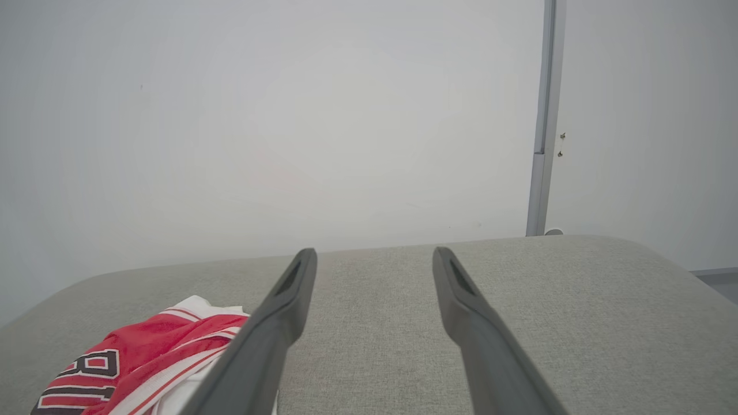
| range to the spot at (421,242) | 65.9 centimetres |
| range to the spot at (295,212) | 64.6 centimetres |
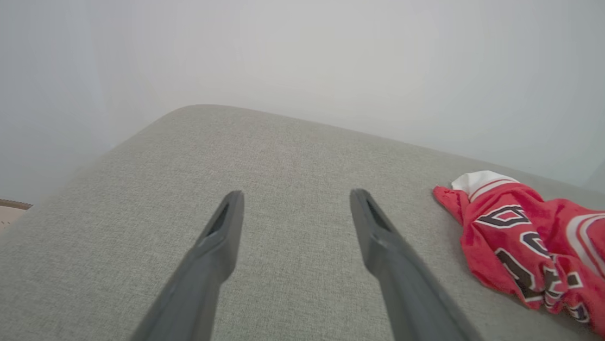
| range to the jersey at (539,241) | 22.0 centimetres |
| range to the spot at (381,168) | 35.9 centimetres |
